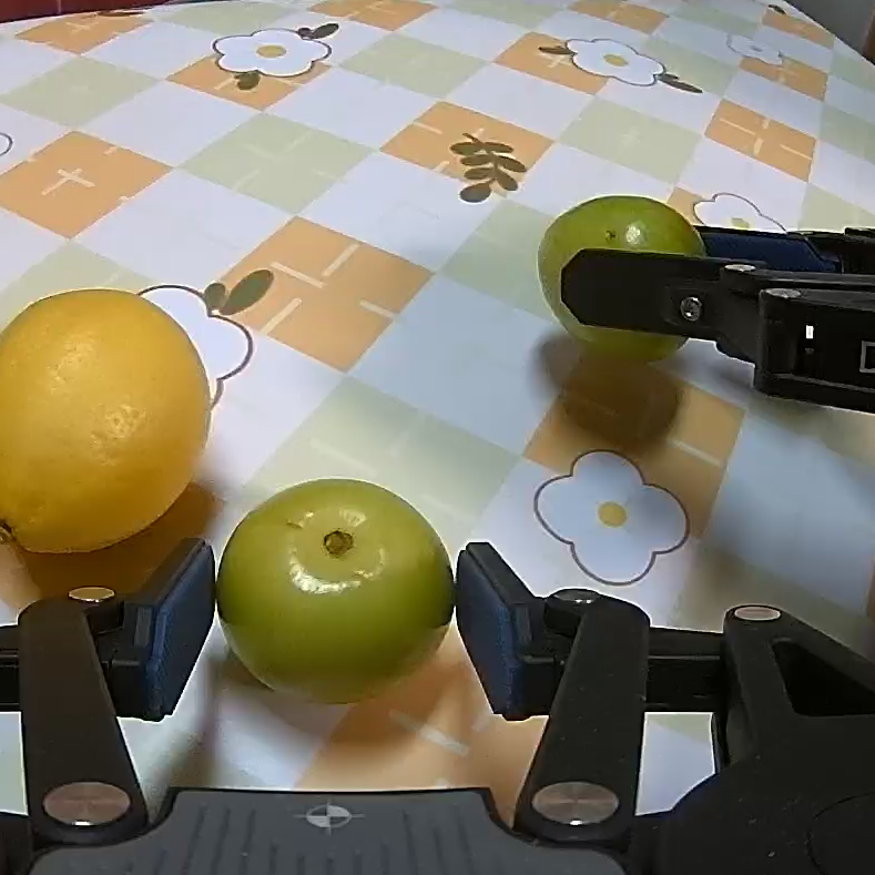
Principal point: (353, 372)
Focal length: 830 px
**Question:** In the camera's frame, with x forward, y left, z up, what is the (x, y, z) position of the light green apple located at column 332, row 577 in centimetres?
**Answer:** (13.8, 0.0, -3.6)

